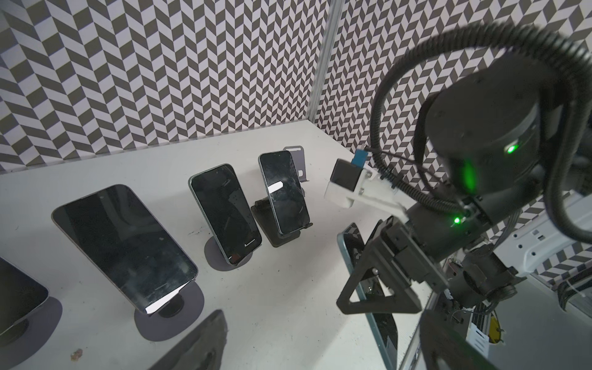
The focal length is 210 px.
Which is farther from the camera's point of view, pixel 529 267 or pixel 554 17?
pixel 554 17

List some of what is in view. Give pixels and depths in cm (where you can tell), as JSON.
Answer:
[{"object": "empty grey phone stand", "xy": [296, 156]}, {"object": "black stand", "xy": [269, 223], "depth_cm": 46.0}]

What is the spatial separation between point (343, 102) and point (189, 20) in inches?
20.99

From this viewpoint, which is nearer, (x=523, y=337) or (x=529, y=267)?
(x=529, y=267)

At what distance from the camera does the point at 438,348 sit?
74 mm

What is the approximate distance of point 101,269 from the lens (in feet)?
0.751

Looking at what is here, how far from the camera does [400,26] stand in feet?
2.061

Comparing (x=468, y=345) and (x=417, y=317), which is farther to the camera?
(x=417, y=317)

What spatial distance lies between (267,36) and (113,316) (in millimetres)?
703

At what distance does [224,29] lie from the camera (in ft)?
1.725

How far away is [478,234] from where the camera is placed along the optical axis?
0.587ft

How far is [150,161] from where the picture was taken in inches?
19.33

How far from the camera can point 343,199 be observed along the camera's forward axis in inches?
8.90

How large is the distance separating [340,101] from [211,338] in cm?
87.5

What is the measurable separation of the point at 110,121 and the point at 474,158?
0.675 metres

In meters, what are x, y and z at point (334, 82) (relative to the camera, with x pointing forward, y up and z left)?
(0.827, 0.446, -0.068)

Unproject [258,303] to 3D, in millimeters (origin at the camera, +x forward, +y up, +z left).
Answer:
(348, -160, 100)

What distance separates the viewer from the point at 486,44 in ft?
0.348
